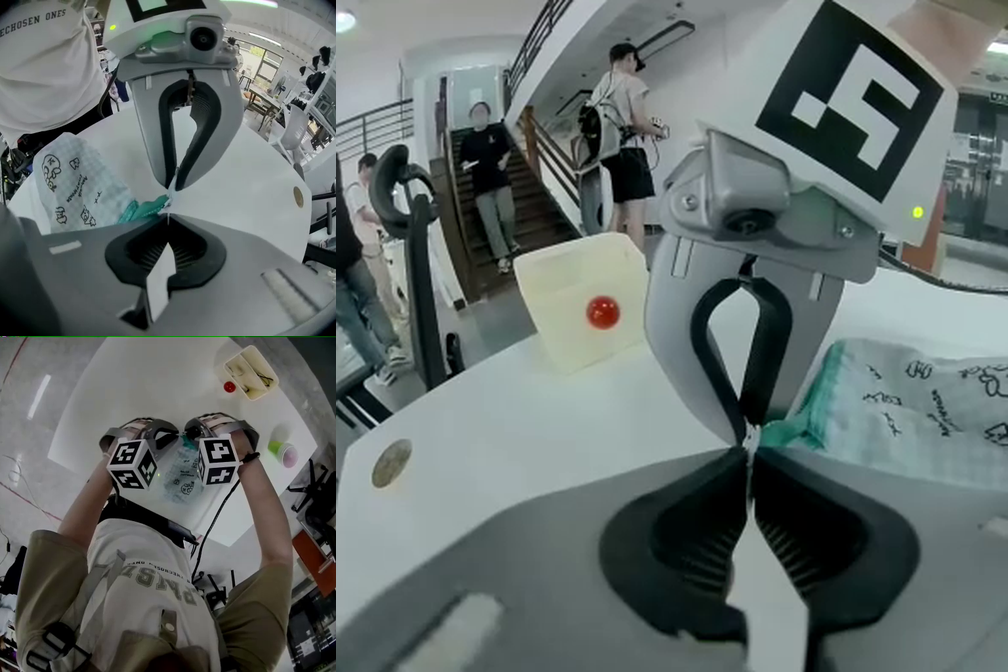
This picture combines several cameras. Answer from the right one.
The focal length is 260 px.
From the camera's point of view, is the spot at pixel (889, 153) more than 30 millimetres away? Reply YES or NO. YES.
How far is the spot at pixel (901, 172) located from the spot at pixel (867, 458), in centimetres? About 14.6 centimetres.
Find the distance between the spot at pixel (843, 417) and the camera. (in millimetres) About 128 millimetres.
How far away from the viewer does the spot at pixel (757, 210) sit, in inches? About 3.5 inches.
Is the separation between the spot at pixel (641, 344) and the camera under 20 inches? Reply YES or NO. YES.
